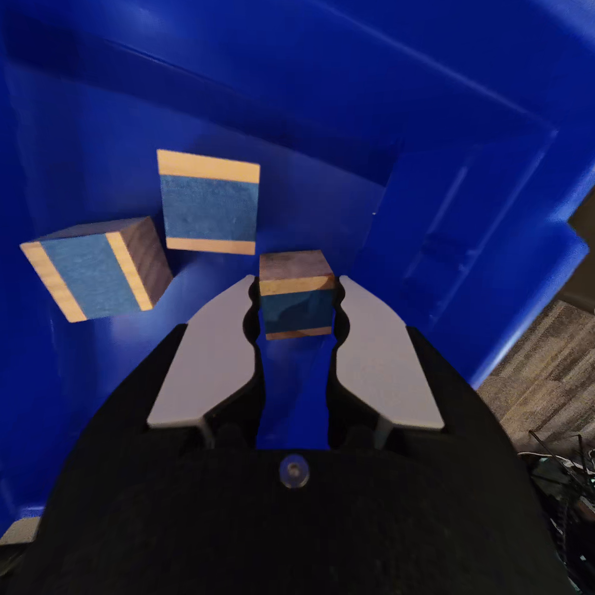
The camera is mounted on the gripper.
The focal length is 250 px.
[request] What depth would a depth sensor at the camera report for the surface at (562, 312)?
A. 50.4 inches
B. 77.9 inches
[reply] A
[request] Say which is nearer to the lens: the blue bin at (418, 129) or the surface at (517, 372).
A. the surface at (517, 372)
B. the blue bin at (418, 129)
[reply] B
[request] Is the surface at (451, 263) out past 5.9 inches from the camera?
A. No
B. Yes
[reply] A
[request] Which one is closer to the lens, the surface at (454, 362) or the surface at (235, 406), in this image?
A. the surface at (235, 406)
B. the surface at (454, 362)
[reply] A
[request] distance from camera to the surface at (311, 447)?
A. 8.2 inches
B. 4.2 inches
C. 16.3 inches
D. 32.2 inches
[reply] A
